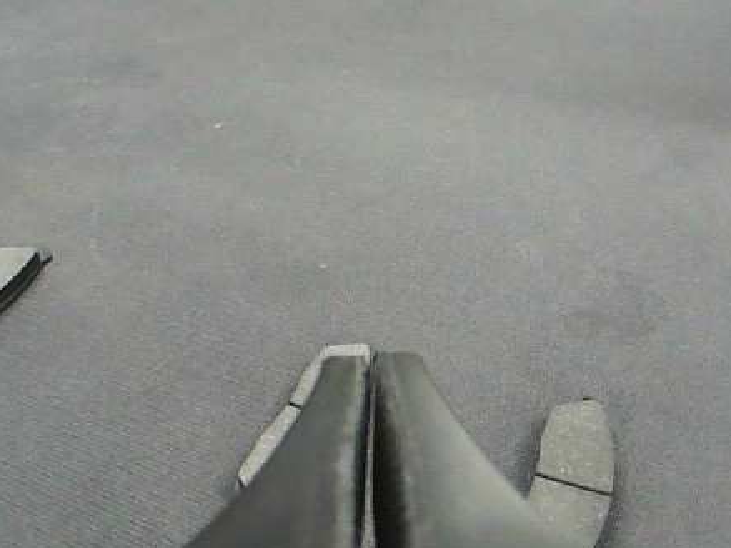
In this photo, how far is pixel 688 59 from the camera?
26.19 inches

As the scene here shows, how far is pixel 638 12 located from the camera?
73.5cm

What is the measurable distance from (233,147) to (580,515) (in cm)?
35.6

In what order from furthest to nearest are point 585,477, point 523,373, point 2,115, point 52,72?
point 52,72 → point 2,115 → point 523,373 → point 585,477

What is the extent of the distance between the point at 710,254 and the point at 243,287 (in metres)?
0.273

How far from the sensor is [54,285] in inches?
19.00

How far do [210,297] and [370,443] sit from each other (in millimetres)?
376

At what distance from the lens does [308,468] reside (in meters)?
0.091

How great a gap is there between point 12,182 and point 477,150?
32.0cm

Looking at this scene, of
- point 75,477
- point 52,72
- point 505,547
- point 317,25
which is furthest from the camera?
point 317,25

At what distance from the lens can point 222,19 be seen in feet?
2.454

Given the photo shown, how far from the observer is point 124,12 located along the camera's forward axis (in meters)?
0.764

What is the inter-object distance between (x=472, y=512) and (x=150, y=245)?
450mm

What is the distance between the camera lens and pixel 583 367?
1.385 feet

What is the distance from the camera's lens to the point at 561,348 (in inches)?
17.02

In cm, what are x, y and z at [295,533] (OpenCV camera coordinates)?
(-0.6, 2.4, 7.9)

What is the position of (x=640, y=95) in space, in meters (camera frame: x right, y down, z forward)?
(0.211, -0.137, 0.624)

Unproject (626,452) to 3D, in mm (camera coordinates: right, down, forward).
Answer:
(119, 81, 383)

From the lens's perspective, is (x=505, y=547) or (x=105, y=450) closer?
(x=505, y=547)

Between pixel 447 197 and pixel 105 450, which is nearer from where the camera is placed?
pixel 105 450

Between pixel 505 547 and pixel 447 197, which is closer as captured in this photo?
pixel 505 547

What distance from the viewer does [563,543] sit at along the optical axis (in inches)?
3.05
